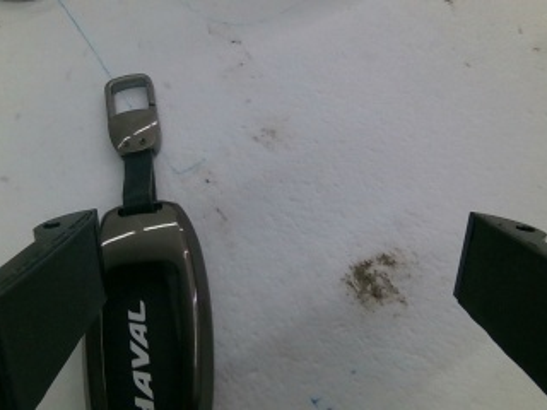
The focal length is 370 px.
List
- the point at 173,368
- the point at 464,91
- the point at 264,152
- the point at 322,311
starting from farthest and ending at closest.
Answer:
the point at 464,91 → the point at 264,152 → the point at 322,311 → the point at 173,368

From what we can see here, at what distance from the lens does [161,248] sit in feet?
0.40

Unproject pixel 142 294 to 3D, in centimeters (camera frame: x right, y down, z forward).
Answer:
(-4.4, 3.0, 12.1)

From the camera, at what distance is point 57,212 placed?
14.2 centimetres

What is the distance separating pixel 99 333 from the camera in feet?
0.38

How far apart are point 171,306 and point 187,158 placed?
0.211ft

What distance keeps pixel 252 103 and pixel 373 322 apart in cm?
10.5

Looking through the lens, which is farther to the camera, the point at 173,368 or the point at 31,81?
the point at 31,81

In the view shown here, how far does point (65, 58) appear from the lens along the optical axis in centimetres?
17.1

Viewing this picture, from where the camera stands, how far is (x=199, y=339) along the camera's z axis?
117 mm

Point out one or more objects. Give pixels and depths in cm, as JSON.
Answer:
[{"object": "dark glossy car key fob", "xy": [154, 316], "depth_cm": 12.0}]

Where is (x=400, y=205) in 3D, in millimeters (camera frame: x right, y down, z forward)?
(51, 0, 155)

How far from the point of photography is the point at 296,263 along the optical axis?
0.14 meters

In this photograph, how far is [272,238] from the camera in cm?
14.6

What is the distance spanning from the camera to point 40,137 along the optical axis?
0.505ft

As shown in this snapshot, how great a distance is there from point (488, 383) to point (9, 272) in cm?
14.8

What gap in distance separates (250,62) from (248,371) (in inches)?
5.34

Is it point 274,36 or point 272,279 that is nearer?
point 272,279
